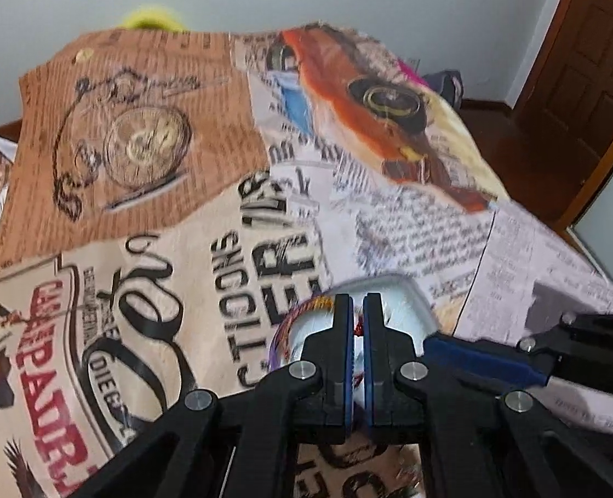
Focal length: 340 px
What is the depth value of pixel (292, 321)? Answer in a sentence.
The camera is 179 mm from pixel (292, 321).
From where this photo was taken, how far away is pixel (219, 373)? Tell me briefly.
Maybe 183 mm.
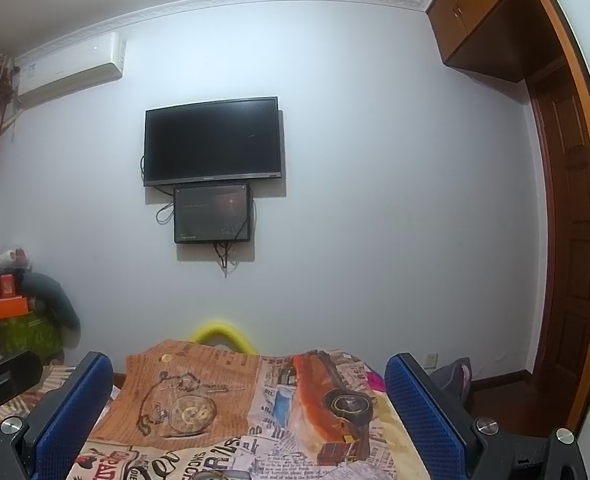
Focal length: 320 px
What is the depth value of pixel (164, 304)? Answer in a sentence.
The camera is 1642 mm from pixel (164, 304).
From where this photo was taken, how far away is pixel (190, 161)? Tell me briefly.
Maybe 1566 mm.
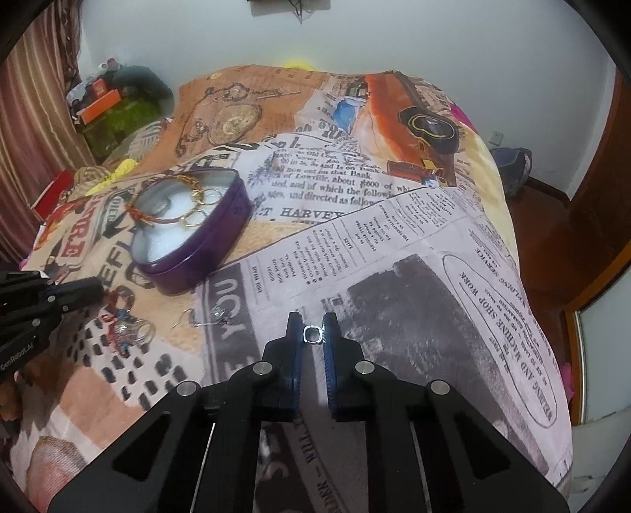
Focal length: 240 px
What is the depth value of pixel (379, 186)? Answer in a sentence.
The camera is 192 mm from pixel (379, 186).
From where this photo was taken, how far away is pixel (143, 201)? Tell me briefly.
Maybe 172 mm.
